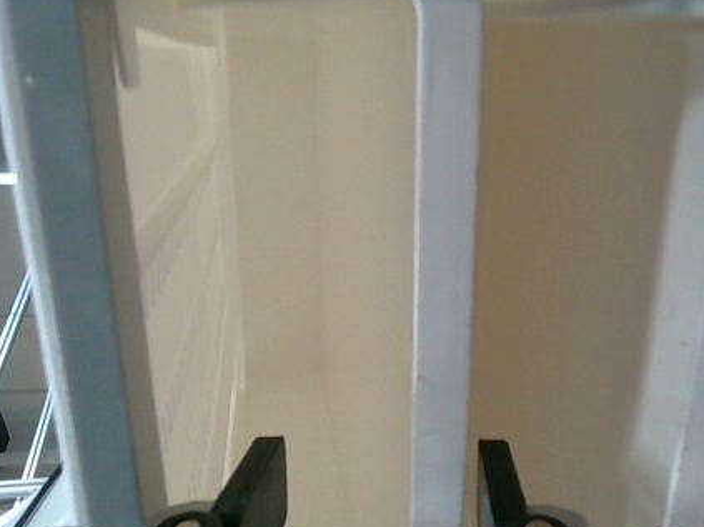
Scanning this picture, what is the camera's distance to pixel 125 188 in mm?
113

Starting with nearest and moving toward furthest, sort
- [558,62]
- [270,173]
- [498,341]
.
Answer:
[558,62] → [498,341] → [270,173]

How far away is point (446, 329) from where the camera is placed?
5.00 inches

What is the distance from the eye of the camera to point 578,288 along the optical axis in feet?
0.60

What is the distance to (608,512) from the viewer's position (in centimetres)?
18.9

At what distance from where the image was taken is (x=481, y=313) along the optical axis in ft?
0.62

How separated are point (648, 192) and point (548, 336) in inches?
2.12

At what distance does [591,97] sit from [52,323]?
133mm

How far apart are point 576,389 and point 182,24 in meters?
0.15

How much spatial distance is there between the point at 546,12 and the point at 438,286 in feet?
0.23

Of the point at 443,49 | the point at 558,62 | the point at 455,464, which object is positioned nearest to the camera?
the point at 443,49

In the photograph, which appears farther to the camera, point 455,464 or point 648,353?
point 648,353

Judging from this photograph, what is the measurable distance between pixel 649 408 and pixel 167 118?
0.491ft

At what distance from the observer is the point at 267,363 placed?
445 mm

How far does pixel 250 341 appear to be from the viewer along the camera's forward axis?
0.44 meters

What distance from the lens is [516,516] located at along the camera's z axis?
0.12 metres

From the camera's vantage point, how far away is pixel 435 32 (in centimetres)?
11.0

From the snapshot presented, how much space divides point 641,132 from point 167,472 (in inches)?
5.39

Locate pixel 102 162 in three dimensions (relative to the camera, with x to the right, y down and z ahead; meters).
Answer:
(-0.039, -0.016, 0.105)

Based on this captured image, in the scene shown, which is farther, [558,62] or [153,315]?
[558,62]

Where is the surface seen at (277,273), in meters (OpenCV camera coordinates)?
(-0.048, 0.006, 0.430)

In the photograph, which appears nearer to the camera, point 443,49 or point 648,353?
point 443,49

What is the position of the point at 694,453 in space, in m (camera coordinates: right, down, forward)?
(0.086, 0.048, 0.154)
